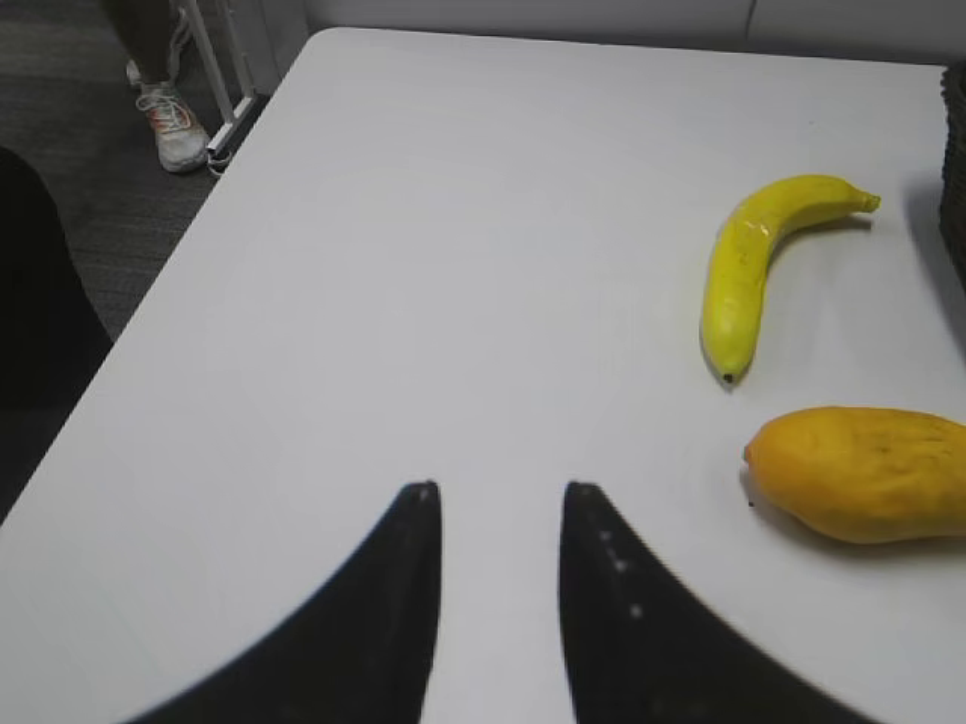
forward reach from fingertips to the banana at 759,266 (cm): 29
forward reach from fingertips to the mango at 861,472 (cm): 16
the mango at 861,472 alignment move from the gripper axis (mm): right by 147, then down by 81
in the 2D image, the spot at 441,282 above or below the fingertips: above
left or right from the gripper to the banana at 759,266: right
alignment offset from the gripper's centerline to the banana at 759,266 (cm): right by 14, then down by 3
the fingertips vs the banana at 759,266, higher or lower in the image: lower
